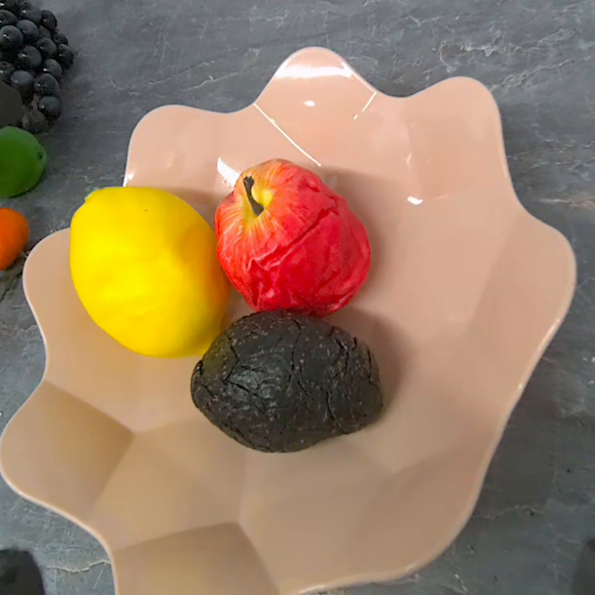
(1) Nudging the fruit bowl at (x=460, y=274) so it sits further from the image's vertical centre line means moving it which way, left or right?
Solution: Right.
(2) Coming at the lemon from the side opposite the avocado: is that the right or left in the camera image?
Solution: Left.
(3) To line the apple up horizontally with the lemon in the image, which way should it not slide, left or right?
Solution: Right.
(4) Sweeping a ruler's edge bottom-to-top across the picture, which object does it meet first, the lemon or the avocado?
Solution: The avocado.
